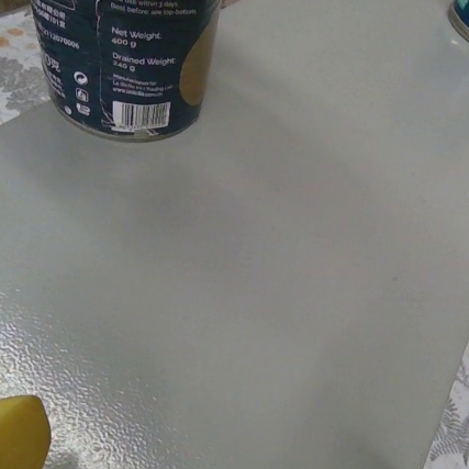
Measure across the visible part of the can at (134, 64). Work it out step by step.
Real span ≈ 6.6 cm
Edges: (43, 64), (209, 64)
Span in pixels = 209 - 43 = 166 px
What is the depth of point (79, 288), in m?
0.148
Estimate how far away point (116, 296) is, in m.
0.149
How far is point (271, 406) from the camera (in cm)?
14.1
